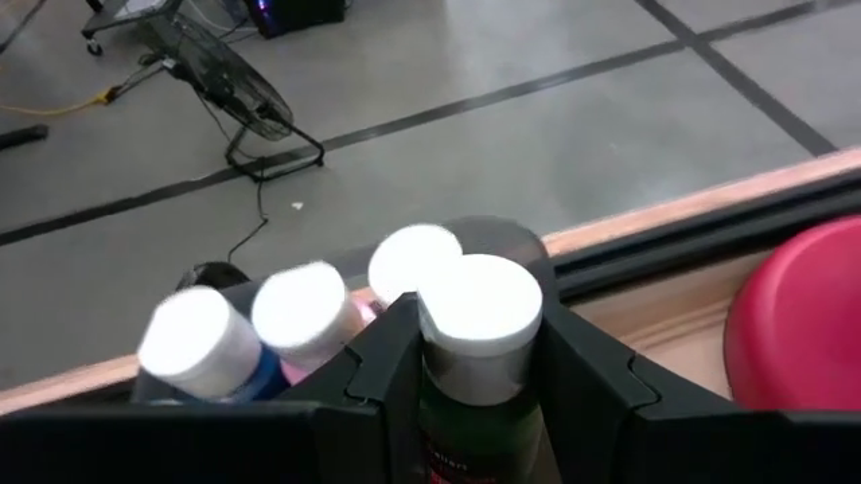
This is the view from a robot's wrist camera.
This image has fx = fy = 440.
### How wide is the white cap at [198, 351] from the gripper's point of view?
32 mm.

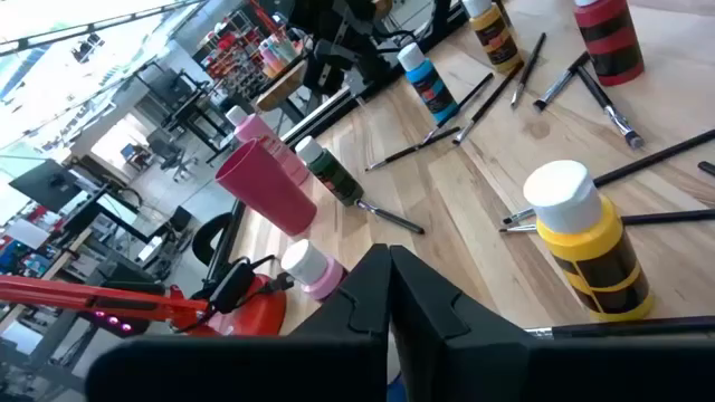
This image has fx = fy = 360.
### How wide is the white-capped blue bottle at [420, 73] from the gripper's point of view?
32 mm.

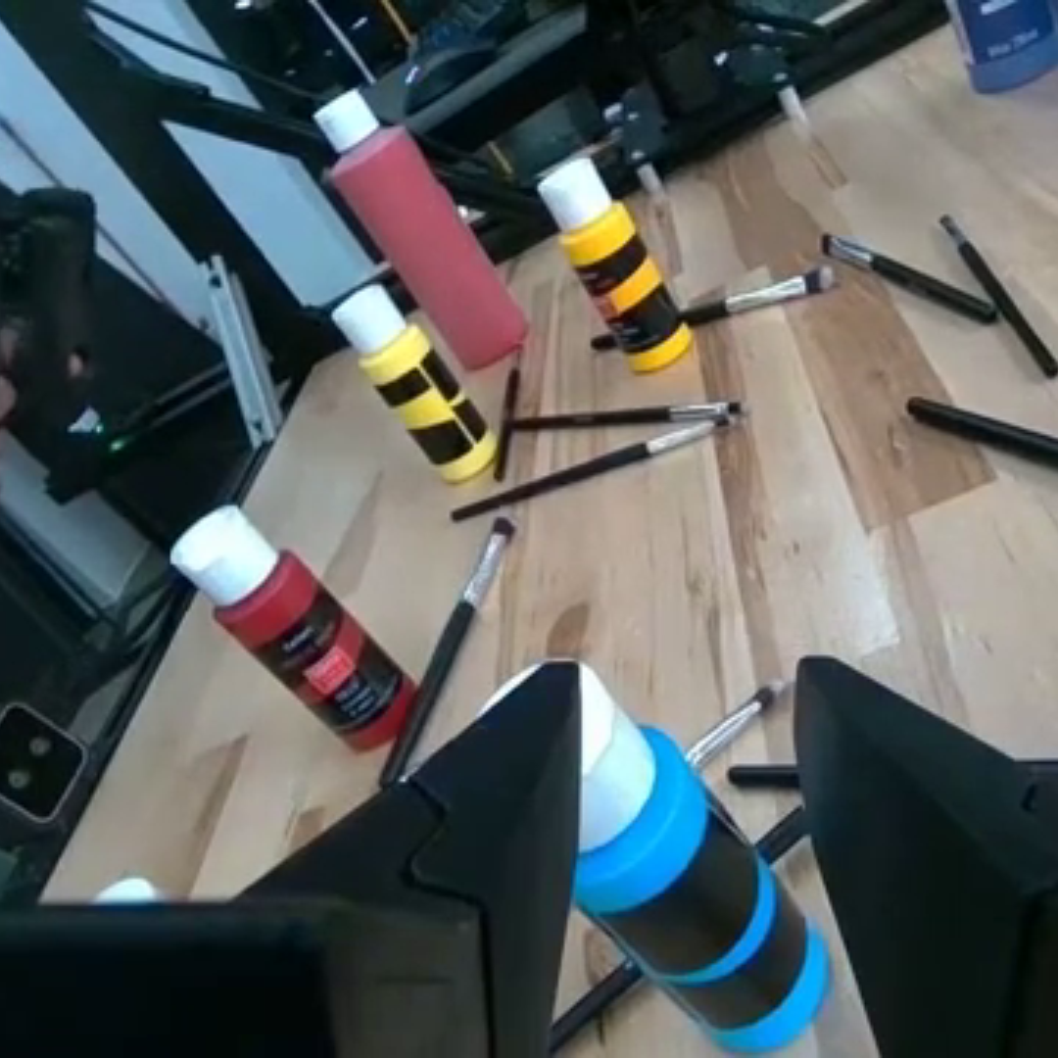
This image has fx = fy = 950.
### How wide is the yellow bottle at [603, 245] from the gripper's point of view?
32 mm.

